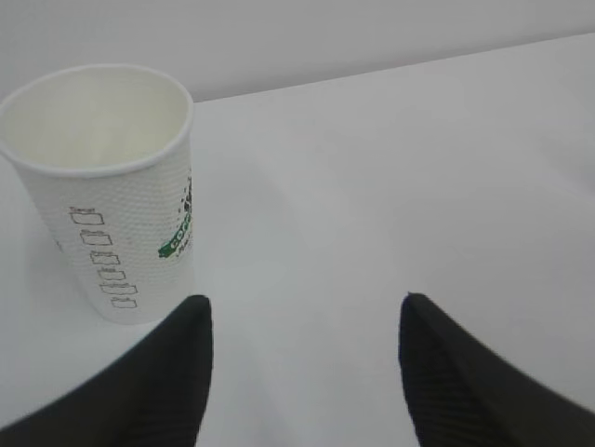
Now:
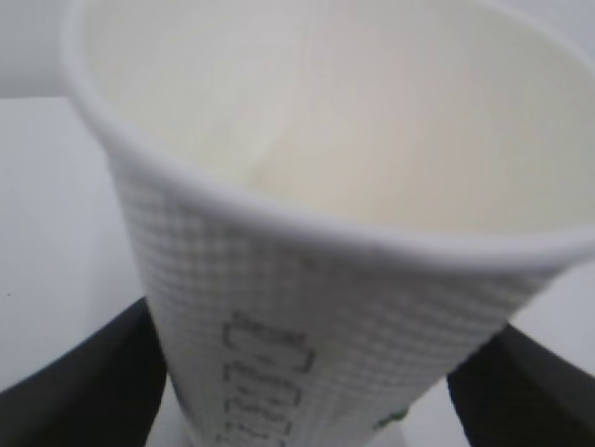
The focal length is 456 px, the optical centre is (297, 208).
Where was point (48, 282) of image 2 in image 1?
[9, 252]
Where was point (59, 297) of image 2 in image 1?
[17, 258]
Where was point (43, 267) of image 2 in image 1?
[5, 245]
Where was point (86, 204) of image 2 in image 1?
[26, 207]
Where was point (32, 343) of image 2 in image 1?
[6, 281]
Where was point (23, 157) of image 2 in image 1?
out of view
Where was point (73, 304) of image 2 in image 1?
[26, 260]
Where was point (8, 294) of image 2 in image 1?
out of view
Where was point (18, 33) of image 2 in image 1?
out of view
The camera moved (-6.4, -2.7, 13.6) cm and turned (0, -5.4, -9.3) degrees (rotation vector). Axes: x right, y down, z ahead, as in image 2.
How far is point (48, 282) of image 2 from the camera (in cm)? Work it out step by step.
In image 1: (9, 252)
Lens distortion: small
Without the rotation = (9, 252) rotated by (0, 5.4, 9.3) degrees = (63, 208)
Disparity in y = 208 - 282 = -74 px
Pixels from centre = 208 - 208 = 0 px
Depth = (focal length * move down - pixels from centre * move ahead) / disparity = (456 * (-2.7) - 0 * 13.6) / (-74) = (-1231.2 - 0) / (-74) = -1231.2 / (-74) = 16.6 cm
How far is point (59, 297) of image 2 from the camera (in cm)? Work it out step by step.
In image 1: (17, 258)
Lens distortion: small
Without the rotation = (17, 258) rotated by (0, 5.4, 9.3) degrees = (69, 215)
Disparity in y = 215 - 297 = -82 px
Pixels from centre = 215 - 208 = 7 px
Depth = (focal length * move down - pixels from centre * move ahead) / disparity = (456 * (-2.7) - 7 * 13.6) / (-82) = (-1231.2 - 95.2) / (-82) = -1326.4 / (-82) = 16.2 cm
